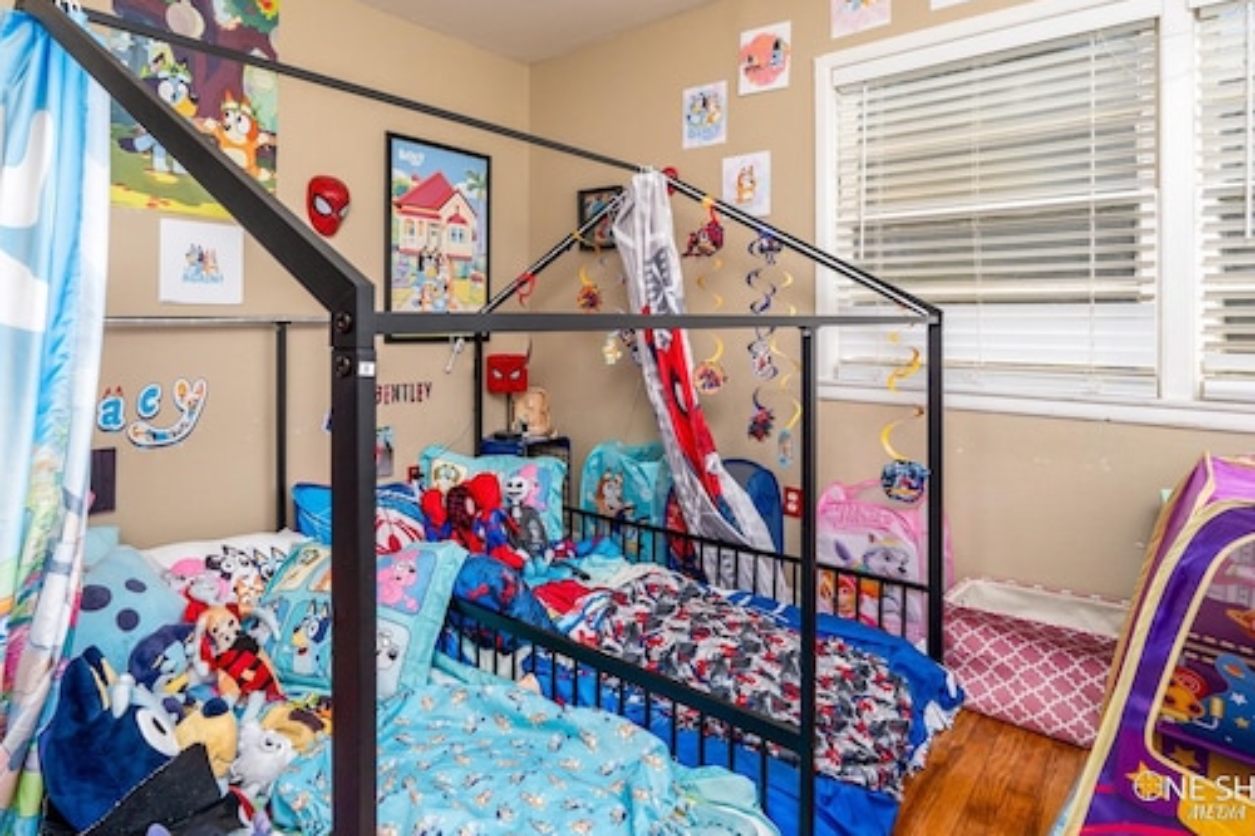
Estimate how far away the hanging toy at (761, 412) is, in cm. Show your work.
Endpoints: (759, 391), (752, 440)
True span ≈ 18.4 cm
Apparent span = sqrt((759 - 752)^2 + (440 - 391)^2) = 49 px
Focal length ≈ 720 px
Depth = focal length * true span / apparent span = 720 * 18.4 / 49 = 270.4 cm
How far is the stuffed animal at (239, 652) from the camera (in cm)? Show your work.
Endpoints: (208, 607), (272, 700)
True span ≈ 24.9 cm
Apparent span = sqrt((272 - 208)^2 + (700 - 607)^2) = 113 px
Depth = focal length * true span / apparent span = 720 * 24.9 / 113 = 158.7 cm
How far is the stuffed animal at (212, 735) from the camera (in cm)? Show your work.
Endpoints: (177, 722), (231, 766)
True span ≈ 12.8 cm
Apparent span = sqrt((231 - 177)^2 + (766 - 722)^2) = 70 px
Depth = focal length * true span / apparent span = 720 * 12.8 / 70 = 131.7 cm
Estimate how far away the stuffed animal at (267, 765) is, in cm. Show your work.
Endpoints: (284, 735), (239, 790)
True span ≈ 13.4 cm
Apparent span = sqrt((284 - 239)^2 + (790 - 735)^2) = 71 px
Depth = focal length * true span / apparent span = 720 * 13.4 / 71 = 135.9 cm
